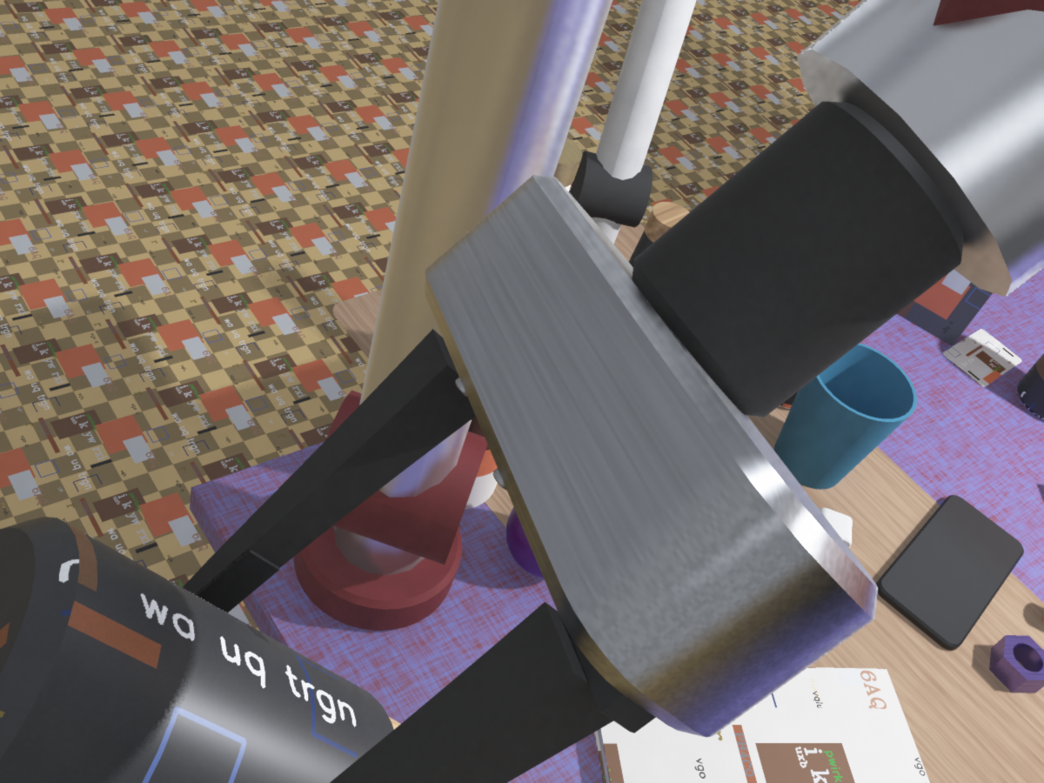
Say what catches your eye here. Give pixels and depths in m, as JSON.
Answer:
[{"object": "card", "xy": [982, 358], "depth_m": 1.117}, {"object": "phone", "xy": [950, 572], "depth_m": 0.882}]

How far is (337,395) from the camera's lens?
1683 mm

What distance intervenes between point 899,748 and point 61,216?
157.3 centimetres

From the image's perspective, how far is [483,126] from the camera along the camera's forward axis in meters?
0.429

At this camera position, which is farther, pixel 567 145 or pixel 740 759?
pixel 740 759

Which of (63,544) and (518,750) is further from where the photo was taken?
(63,544)

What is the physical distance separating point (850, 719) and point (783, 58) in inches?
99.23

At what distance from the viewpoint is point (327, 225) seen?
1958 mm

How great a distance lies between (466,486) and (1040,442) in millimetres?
673

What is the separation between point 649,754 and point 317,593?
0.790 feet

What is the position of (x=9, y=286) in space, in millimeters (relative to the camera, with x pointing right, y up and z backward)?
(-797, 163, -1661)

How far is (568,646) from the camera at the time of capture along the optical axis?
19.7 centimetres

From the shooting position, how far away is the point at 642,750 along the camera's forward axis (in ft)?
2.276

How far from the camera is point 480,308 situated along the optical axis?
247mm

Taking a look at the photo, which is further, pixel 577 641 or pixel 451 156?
pixel 451 156

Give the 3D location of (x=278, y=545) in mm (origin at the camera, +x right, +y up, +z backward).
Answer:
(-66, -42, -288)

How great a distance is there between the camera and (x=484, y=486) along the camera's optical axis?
794mm

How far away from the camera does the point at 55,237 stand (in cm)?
175.8
